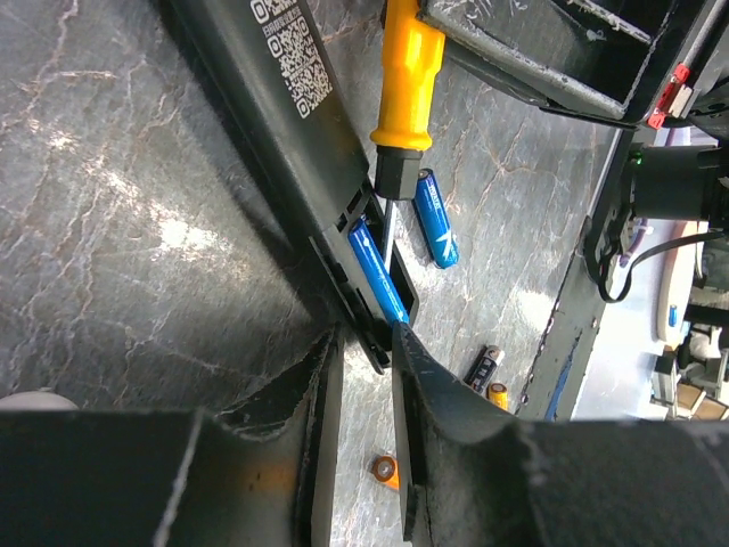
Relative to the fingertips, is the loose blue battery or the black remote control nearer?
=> the loose blue battery
